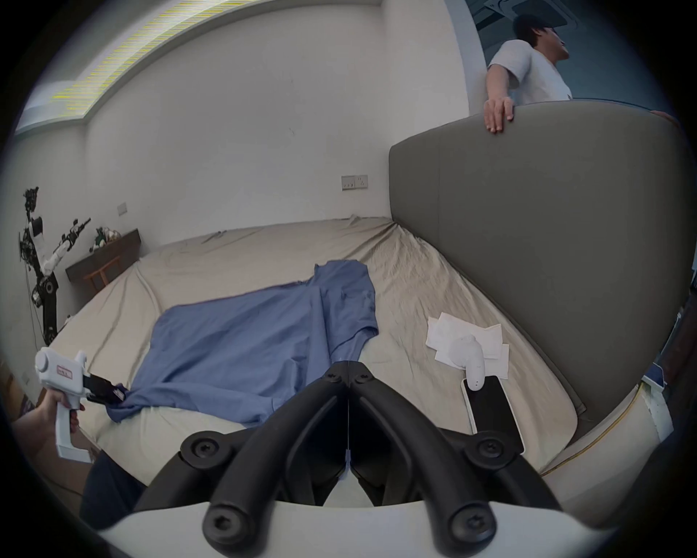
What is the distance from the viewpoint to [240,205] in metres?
1.324

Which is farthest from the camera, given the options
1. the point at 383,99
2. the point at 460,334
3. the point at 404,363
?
the point at 383,99

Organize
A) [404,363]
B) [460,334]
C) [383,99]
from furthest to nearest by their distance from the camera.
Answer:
1. [383,99]
2. [460,334]
3. [404,363]

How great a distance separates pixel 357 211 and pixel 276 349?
4.074ft

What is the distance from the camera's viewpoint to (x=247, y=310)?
51.1 centimetres

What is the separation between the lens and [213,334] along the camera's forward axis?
426 mm

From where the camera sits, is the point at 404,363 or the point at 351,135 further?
the point at 351,135

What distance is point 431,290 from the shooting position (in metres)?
0.559

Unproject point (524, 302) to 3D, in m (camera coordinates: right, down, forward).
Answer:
(0.394, 0.052, 0.350)

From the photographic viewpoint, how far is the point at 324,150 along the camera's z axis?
3.968ft

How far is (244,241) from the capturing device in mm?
1121

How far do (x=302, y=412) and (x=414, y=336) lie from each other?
0.382 m

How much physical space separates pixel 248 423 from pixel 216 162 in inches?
63.13

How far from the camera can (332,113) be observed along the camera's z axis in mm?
1084

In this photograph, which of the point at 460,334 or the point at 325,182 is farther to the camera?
the point at 325,182

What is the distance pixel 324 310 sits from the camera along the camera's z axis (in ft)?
1.662

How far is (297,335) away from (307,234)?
2.584 ft

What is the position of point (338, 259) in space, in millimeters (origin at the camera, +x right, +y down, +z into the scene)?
(-38, -73, 769)

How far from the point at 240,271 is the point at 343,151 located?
104.0 cm

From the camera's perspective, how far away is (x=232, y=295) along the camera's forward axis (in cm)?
59.1

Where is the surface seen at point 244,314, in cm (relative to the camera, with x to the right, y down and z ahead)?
(-27.4, 9.2, 49.5)

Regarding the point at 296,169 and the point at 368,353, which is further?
the point at 296,169

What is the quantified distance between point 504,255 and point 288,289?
0.597 m
